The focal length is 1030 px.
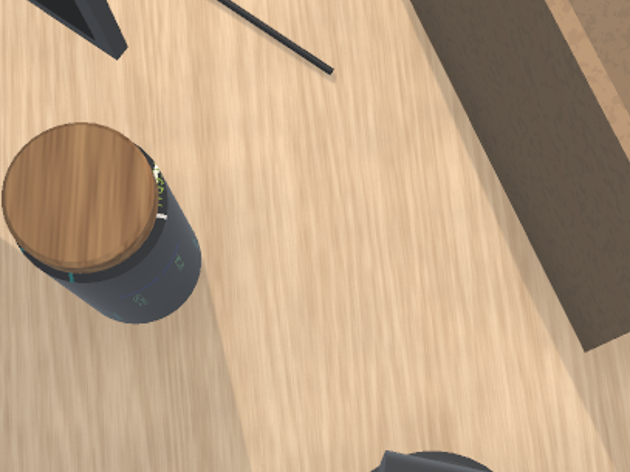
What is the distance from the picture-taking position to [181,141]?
55.4 centimetres

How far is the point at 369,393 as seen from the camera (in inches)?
20.54

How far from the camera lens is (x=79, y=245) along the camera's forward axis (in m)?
0.400

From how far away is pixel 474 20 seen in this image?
477 mm
